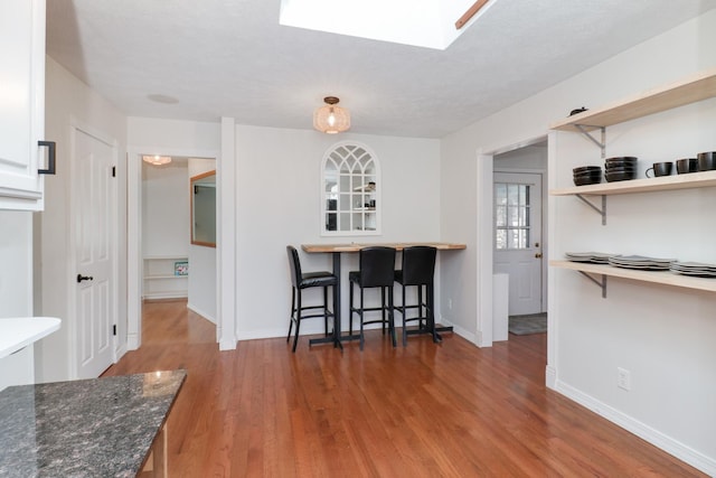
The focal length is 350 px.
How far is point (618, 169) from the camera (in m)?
2.051
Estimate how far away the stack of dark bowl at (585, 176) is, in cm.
224.2
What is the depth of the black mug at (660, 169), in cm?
184.6
